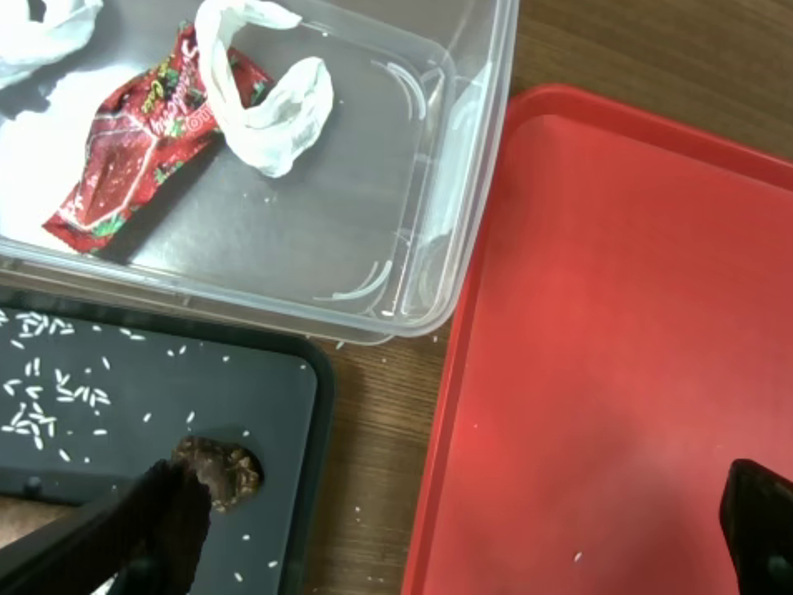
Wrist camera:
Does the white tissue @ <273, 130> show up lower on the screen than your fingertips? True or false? false
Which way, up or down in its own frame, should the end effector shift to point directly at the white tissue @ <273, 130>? up
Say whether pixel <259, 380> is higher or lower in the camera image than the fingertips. higher
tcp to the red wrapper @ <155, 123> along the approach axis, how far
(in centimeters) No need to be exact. 21 centimeters
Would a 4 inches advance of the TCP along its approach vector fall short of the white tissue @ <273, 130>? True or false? true
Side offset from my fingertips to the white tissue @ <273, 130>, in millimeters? left: 99 millimeters
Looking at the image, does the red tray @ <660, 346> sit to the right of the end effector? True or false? true
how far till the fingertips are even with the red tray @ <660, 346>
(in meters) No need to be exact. 0.23 meters
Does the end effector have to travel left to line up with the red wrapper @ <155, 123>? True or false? true
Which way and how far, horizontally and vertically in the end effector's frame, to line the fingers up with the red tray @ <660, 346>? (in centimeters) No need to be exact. right: 13 centimeters / down: 11 centimeters
